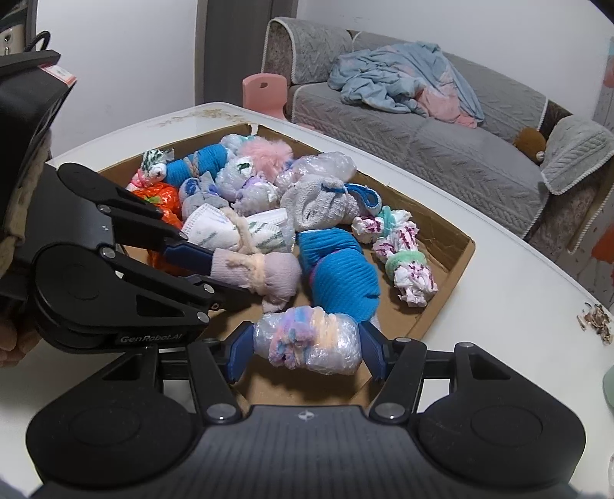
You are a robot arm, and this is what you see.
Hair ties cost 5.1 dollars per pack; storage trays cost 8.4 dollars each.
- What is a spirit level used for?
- A spirit level is used to check whether a surface is level or upright.
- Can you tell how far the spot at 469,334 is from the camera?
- 8.3 inches or so.
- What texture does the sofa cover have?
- Quilted
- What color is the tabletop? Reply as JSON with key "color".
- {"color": "white"}
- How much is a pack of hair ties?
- 5.1 dollars
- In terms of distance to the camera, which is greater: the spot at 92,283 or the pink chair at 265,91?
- the pink chair at 265,91
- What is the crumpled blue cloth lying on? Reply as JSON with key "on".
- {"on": "sofa"}
